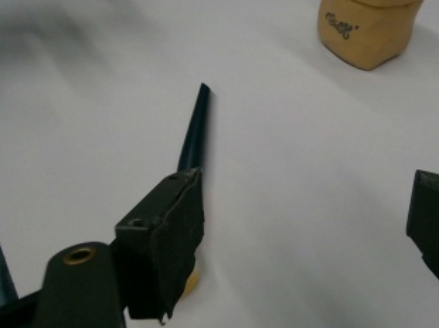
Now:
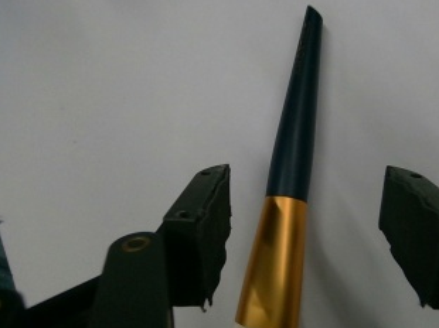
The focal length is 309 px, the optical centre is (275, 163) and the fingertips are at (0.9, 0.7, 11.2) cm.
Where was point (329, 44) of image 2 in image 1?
[217, 103]
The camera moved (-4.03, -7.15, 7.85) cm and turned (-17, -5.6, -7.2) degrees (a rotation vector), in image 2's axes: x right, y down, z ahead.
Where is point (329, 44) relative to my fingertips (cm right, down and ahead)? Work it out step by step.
Match in image 1: (217, 103)
Lens distortion: small
Corrected for the turn = (217, 103) rotated by (17, 5.6, 7.2) degrees = (258, -5)
Shift in x = 258 - 329 = -71 px
Pixels from centre = 258 - 275 = -17 px
Depth = (focal length × move right - pixels from centre × move ahead) / shift = (309 × (-4.03) - (-17) × 7.85) / (-71) = (-1245.27 - (-133.45)) / (-71) = -1111.82 / (-71) = 15.7 cm
Right of the camera = (x - centre x) × depth / focal length = (329 - 275) × 15.7 / 309 = 2.7 cm
Down from the camera = (y - centre y) × depth / focal length = (44 - 163) × 15.7 / 309 = -6.0 cm
Offset = (right, down, depth) - fingertips = (2.7, -6.0, 15.7) - (0.9, 0.7, 11.2) = (1.8, -6.7, 4.5) cm
Between the fingers? no
